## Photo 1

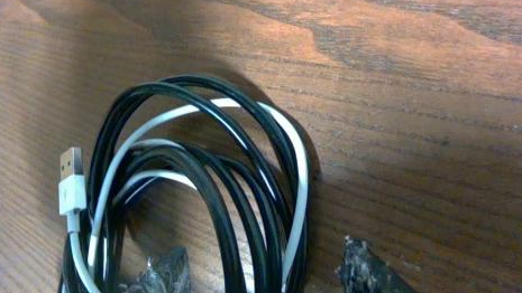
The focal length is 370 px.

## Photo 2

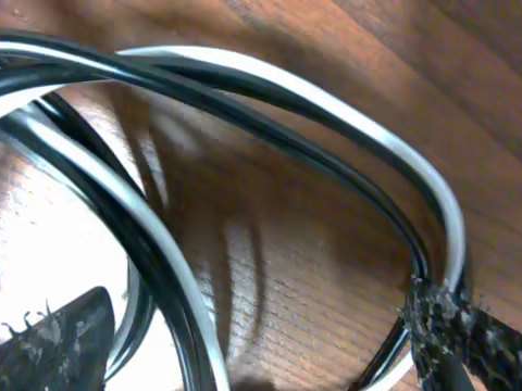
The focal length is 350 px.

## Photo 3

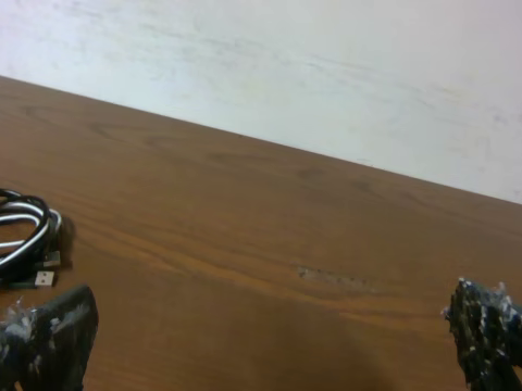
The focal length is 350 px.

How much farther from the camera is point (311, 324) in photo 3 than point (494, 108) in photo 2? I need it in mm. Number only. 208
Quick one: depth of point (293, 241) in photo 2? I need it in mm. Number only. 101
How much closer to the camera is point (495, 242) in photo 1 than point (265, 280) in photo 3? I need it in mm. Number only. 241
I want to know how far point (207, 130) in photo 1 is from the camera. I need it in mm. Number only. 140
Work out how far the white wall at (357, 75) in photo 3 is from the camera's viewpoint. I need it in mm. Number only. 532
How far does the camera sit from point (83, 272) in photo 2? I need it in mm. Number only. 103
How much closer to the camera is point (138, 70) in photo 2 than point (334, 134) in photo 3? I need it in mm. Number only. 499
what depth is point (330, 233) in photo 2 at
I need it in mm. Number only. 100
